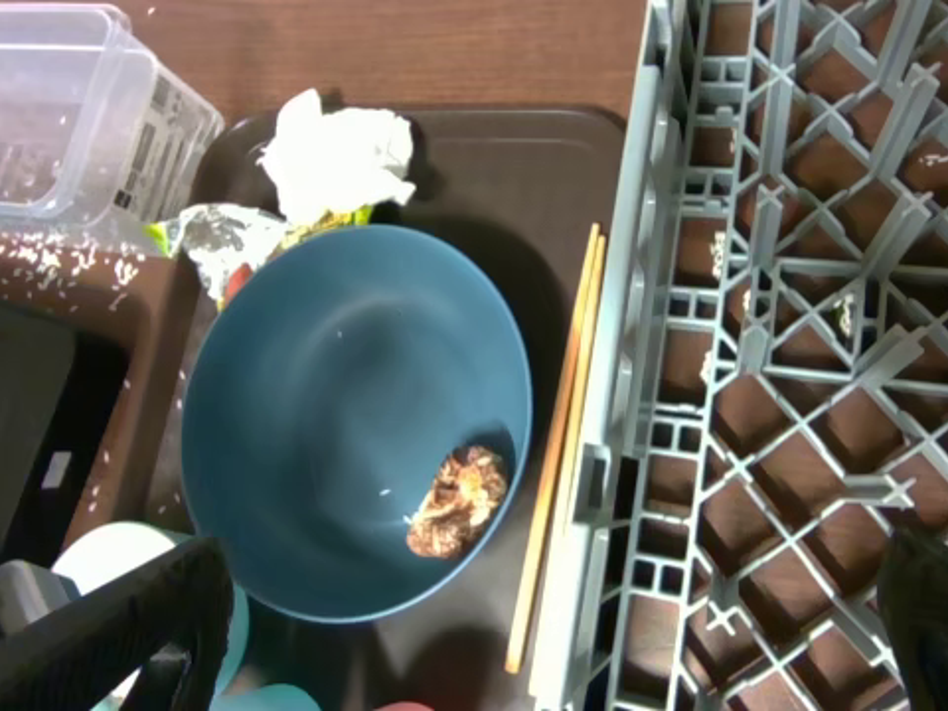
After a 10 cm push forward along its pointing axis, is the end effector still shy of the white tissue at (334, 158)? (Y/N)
Y
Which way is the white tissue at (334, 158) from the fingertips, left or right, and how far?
Should be 13.7 cm to the left.
